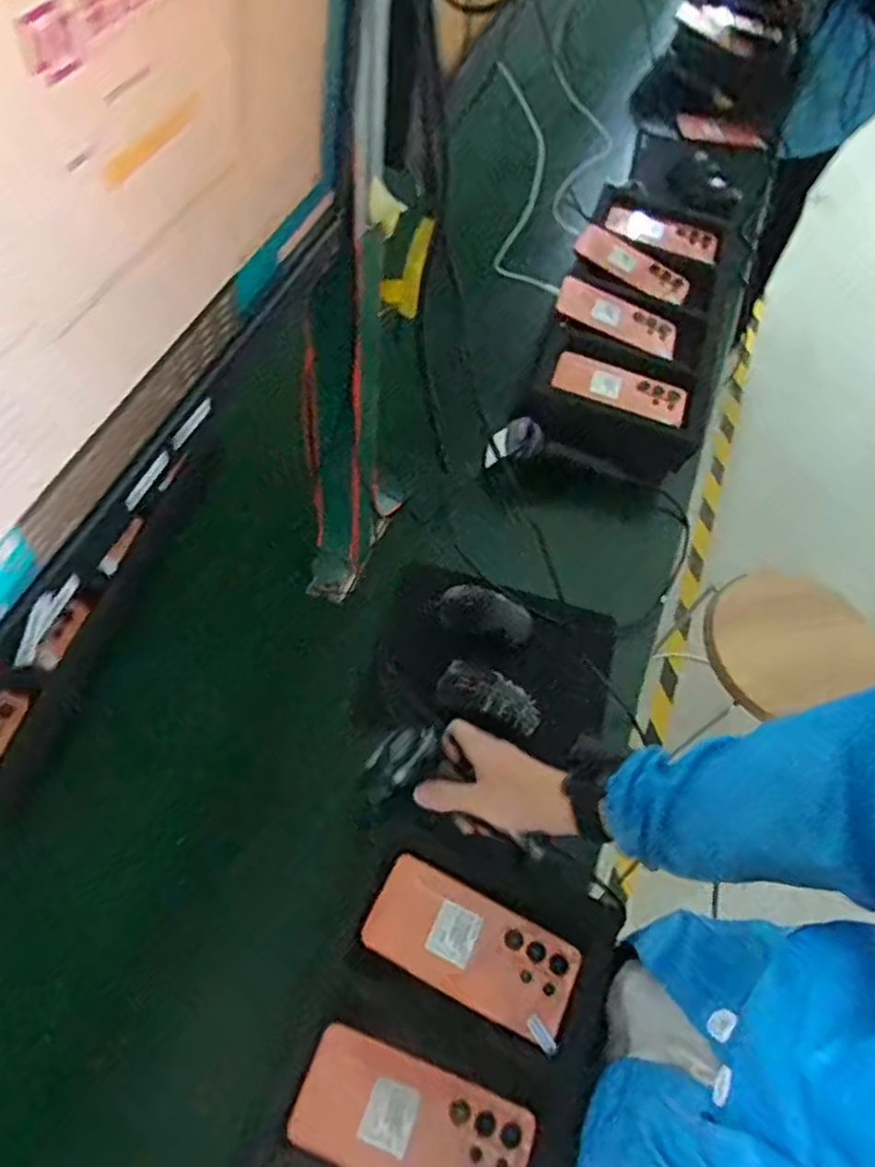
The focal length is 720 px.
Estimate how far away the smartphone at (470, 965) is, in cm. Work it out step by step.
Edges: (377, 896), (569, 1004)
True size parallel to the image plane ≈ 18.1 cm
Size in pixels = √((569 - 377)² + (1004 - 896)²) = 220 px
Distance = focal length × true size / size in pixels = 720 × 18.1 / 220 = 59.2 cm
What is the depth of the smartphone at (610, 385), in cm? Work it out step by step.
Edges: (554, 368), (685, 411)
True size parallel to the image plane ≈ 18.0 cm
Size in pixels = √((685 - 554)² + (411 - 368)²) = 138 px
Distance = focal length × true size / size in pixels = 720 × 18.0 / 138 = 93.9 cm
